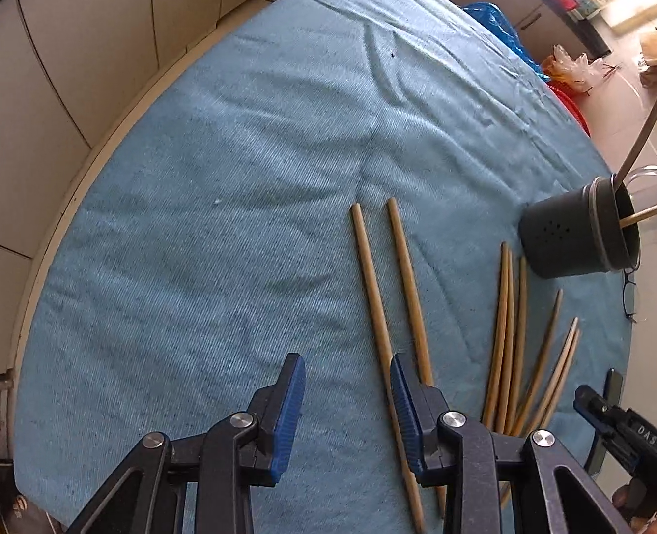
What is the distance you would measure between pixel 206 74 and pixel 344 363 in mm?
206

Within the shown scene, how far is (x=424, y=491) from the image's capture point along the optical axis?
0.523ft

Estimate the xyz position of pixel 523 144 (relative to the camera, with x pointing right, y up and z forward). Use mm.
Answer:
(211, 140, 264)

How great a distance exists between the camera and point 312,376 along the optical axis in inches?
6.07

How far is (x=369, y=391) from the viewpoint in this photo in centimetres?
16.3

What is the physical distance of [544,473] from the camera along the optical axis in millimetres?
46

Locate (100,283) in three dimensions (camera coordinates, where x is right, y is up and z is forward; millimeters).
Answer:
(-120, -7, 126)

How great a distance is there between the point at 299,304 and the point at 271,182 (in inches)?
2.76

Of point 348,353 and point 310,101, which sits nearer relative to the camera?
point 348,353

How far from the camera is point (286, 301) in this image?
0.519 feet

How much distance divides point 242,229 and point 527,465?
0.526 ft

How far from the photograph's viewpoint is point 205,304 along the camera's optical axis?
0.14 meters

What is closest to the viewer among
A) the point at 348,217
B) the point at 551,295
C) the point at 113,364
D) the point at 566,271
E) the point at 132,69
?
the point at 113,364

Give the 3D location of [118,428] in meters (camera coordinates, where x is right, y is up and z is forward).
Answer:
(-0.114, -0.082, 0.114)

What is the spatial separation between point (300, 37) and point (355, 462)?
308 mm

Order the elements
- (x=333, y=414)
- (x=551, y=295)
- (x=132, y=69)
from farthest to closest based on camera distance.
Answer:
(x=132, y=69), (x=551, y=295), (x=333, y=414)

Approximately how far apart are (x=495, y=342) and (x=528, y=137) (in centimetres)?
24.8

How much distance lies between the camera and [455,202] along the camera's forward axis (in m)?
0.21

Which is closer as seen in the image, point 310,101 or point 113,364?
point 113,364

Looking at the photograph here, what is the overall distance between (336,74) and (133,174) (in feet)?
0.52

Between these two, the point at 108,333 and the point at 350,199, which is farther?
the point at 350,199

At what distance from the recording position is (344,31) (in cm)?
21.1

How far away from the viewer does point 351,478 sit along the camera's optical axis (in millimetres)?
148
